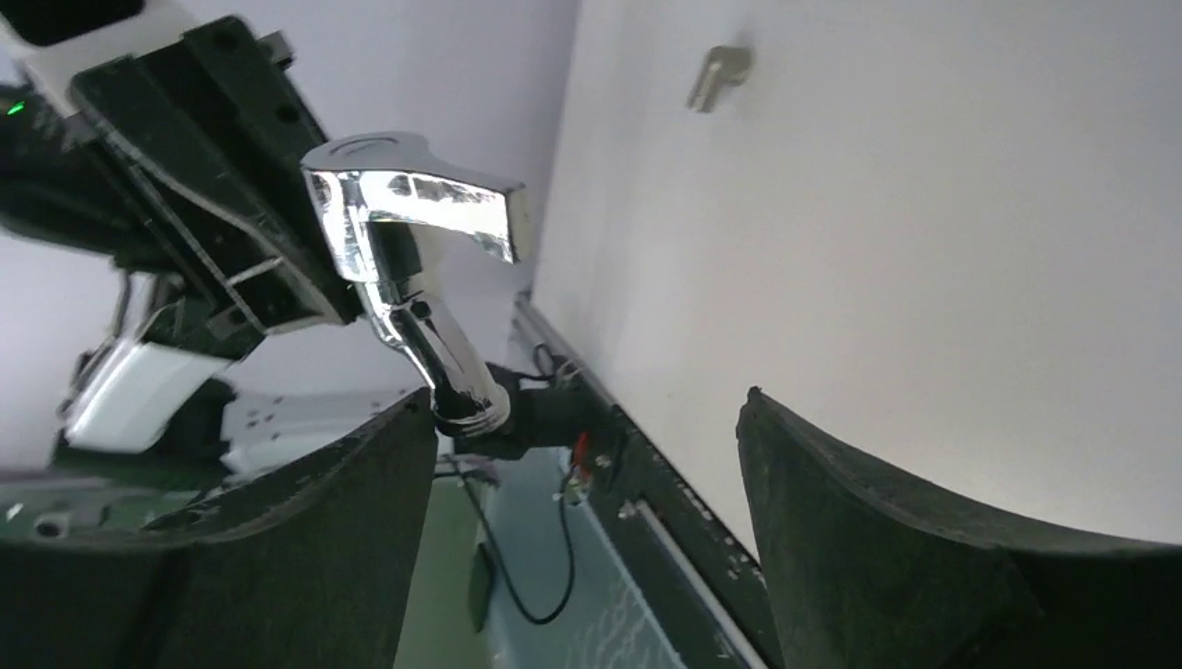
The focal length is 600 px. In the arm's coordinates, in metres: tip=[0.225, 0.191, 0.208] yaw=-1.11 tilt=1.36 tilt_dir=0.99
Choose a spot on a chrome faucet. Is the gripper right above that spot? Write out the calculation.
Chrome faucet: pixel (384, 188)
Where the gripper would land: (1072, 400)
Gap right in the image: about 0.009 m (as if seen from straight overhead; perspective puts the point's pixel left of the landing spot)
Gap up in the image: about 0.045 m
Image right, in the arm's axes = (cos(yaw), sin(yaw)) = (cos(-1.11), sin(-1.11)) = (0.445, -0.896)
Image up, in the arm's axes = (-sin(yaw), cos(yaw)) = (0.896, 0.445)
Move = gap right * image right + gap up * image up = 0.009 * (0.445, -0.896) + 0.045 * (0.896, 0.445) = (0.044, 0.012) m
New position = tip + move = (0.225, 0.191) + (0.044, 0.012) = (0.269, 0.203) m
Distance to move = sqrt(0.044^2 + 0.012^2) = 0.046 m
Lined up (within 0.02 m)? 0.046 >= 0.02, so no
